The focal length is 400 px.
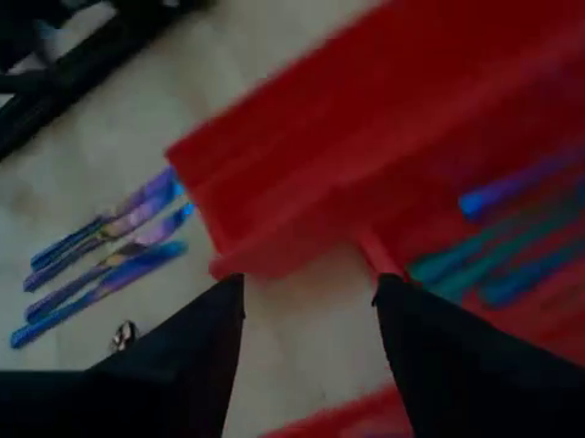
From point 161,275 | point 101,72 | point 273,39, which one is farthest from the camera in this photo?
point 101,72

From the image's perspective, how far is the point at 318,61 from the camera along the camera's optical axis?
27.0 cm

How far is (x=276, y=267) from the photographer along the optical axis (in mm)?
286

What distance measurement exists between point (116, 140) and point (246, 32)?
0.195 metres

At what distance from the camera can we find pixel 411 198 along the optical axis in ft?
0.851

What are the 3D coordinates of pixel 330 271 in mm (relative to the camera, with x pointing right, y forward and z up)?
(30, 313, -42)

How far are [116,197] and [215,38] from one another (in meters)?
0.216

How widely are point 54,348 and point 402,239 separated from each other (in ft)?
1.139

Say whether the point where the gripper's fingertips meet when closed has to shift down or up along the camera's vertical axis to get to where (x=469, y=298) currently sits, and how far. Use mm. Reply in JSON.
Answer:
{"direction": "down", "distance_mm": 34}

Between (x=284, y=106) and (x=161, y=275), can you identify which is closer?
(x=284, y=106)

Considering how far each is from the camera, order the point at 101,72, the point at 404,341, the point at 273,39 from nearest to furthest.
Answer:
the point at 404,341, the point at 273,39, the point at 101,72

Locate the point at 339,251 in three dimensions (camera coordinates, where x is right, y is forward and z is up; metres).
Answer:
(0.036, 0.316, -0.026)

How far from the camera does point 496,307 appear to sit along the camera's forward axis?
0.262 m

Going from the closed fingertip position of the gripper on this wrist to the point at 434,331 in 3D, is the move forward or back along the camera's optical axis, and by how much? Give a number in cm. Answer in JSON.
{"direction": "back", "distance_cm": 3.5}

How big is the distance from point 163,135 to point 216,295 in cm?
37.8

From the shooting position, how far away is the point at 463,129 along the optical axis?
21.9 centimetres

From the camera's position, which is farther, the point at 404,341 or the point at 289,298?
the point at 289,298

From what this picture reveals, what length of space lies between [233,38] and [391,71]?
0.221 meters

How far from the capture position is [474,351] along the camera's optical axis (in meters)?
0.065

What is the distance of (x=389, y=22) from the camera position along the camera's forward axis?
0.270 meters

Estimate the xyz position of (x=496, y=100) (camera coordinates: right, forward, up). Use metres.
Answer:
(0.106, 0.211, 0.062)

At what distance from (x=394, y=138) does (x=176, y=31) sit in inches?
12.66

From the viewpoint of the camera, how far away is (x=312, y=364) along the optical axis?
29.3 centimetres

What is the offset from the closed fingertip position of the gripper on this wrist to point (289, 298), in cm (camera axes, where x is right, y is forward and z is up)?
(-0.7, 20.7, -4.5)

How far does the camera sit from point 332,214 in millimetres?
241

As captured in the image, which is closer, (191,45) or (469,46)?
(469,46)

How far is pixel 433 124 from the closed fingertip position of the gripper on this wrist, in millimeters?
147
